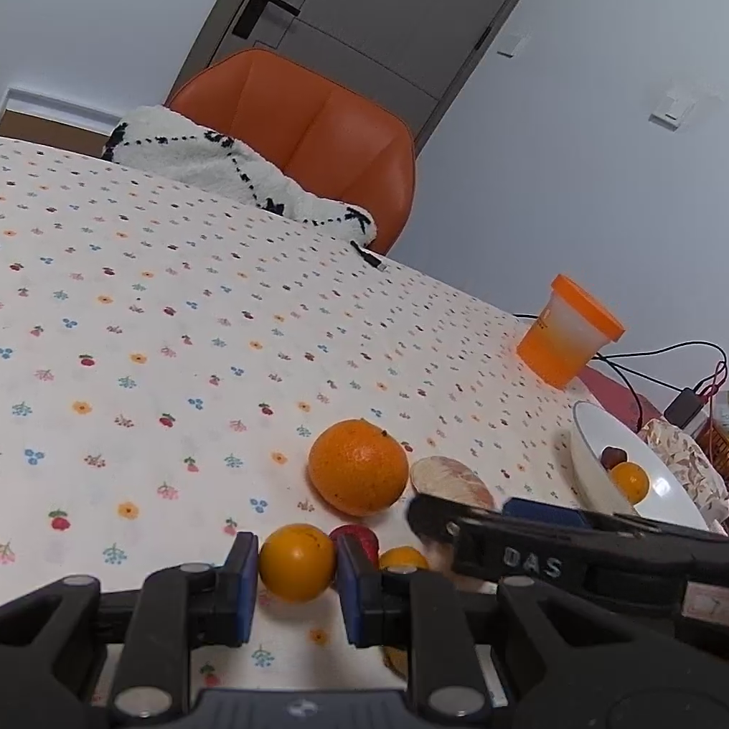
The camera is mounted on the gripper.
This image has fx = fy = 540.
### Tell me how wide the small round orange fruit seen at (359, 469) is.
42 mm

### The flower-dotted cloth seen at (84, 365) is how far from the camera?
217 mm

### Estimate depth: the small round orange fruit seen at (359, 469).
215 mm

